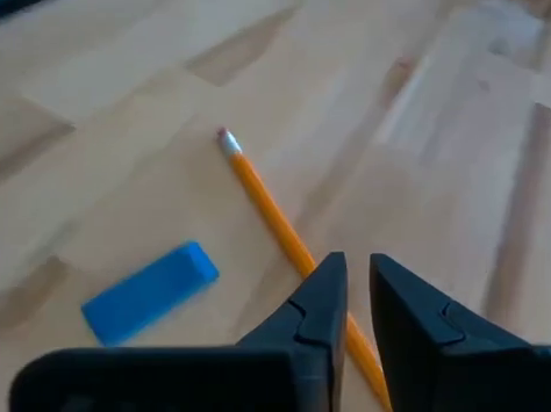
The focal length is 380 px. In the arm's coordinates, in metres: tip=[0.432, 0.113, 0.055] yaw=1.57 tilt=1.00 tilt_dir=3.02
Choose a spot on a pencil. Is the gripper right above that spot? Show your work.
Pencil: pixel (359, 347)
Going straight down, the gripper lands at: (325, 330)
Offset right in the picture ≈ 0.014 m
Offset up in the picture ≈ -0.006 m
Picture right, in the arm's axes = (cos(yaw), sin(yaw)) = (cos(1.57), sin(1.57)) = (0.001, 1.000)
Picture up, in the arm's axes = (-sin(yaw), cos(yaw)) = (-1.000, 0.001)
Move = offset right × picture right + offset up × picture up = 0.014 × (0.001, 1.000) + (-0.006) × (-1.000, 0.001) = (0.006, 0.014) m
New position = tip + move = (0.432, 0.113) + (0.006, 0.014) = (0.438, 0.127) m
Distance to move = √(0.006² + 0.014²) = 0.015 m
Lined up (within 0.02 m)? 0.015 < 0.02, so yes
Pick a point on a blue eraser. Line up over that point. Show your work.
Blue eraser: pixel (119, 312)
Going straight down, the gripper lands at: (325, 330)
Offset right in the picture ≈ -0.080 m
Offset up in the picture ≈ 0.000 m
Picture right, in the arm's axes = (cos(yaw), sin(yaw)) = (cos(1.57), sin(1.57)) = (0.001, 1.000)
Picture up, in the arm's axes = (-sin(yaw), cos(yaw)) = (-1.000, 0.001)
Move = offset right × picture right + offset up × picture up = -0.080 × (0.001, 1.000) + 0.000 × (-1.000, 0.001) = (0.000, -0.080) m
New position = tip + move = (0.432, 0.113) + (0.000, -0.080) = (0.432, 0.033) m
Distance to move = √(0.000² + (-0.080)²) = 0.080 m
Already lined up (within 0.02 m)? 0.080 ≥ 0.02, so no
